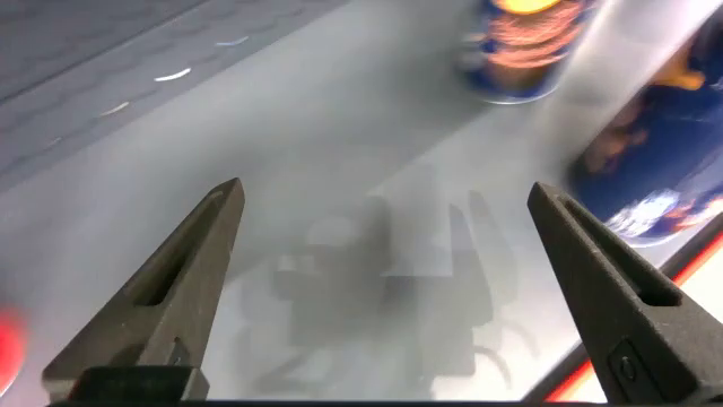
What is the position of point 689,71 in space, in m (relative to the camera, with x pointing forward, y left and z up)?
(0.139, -0.125, 0.053)

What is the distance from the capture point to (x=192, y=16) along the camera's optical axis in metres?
0.25

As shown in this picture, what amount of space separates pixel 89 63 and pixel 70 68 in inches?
0.42

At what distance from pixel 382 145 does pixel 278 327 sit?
12.7 cm

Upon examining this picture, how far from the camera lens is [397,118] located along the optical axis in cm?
25.0

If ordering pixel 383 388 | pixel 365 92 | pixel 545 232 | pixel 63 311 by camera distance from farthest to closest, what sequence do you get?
pixel 365 92, pixel 63 311, pixel 383 388, pixel 545 232

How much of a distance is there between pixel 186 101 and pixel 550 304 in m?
0.27

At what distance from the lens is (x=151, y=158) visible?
253 mm

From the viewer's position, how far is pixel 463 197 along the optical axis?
0.723 feet

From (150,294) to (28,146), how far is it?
0.784ft

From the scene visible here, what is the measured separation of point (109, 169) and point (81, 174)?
19 mm

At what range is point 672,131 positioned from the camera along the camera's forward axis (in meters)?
0.15

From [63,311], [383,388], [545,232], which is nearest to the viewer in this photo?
[545,232]

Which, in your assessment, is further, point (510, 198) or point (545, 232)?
point (510, 198)

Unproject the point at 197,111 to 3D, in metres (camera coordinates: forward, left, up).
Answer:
(0.269, 0.117, 0.074)

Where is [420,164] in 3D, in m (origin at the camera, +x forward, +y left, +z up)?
(0.233, -0.039, 0.030)

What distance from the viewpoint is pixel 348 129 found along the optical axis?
25.0cm

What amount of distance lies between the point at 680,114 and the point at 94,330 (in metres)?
0.20

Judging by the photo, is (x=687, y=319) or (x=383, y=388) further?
(x=383, y=388)

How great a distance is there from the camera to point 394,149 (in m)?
0.24

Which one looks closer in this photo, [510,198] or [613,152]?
[613,152]

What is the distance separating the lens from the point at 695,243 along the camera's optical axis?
0.654ft

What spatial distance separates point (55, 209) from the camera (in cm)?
24.1
